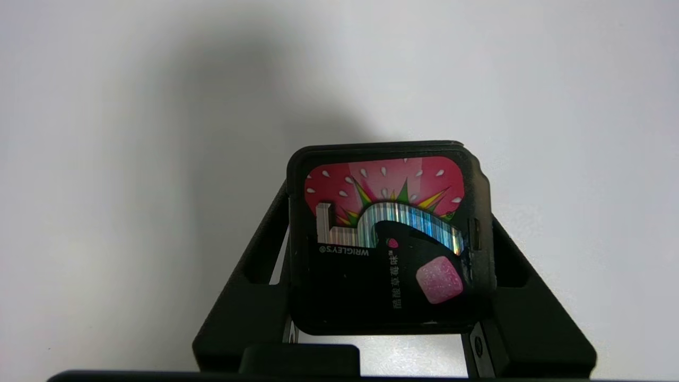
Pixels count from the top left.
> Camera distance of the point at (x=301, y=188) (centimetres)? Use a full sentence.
From where the picture was taken, the point at (x=301, y=188) is about 8.8 cm away.
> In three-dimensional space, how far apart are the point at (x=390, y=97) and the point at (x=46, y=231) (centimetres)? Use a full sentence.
A straight line from the point at (x=390, y=97) to the point at (x=46, y=231) would be 17.6 cm long.
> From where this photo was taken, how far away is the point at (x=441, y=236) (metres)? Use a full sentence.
From the viewpoint of this photo, the point at (x=441, y=236) is 0.085 m away.
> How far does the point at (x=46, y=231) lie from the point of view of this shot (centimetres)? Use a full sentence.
From the viewpoint of this photo, the point at (x=46, y=231) is 15.9 cm away.
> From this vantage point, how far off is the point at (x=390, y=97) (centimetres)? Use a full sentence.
The camera sees the point at (x=390, y=97) at a depth of 17.3 cm.
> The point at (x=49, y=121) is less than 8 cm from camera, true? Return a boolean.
false
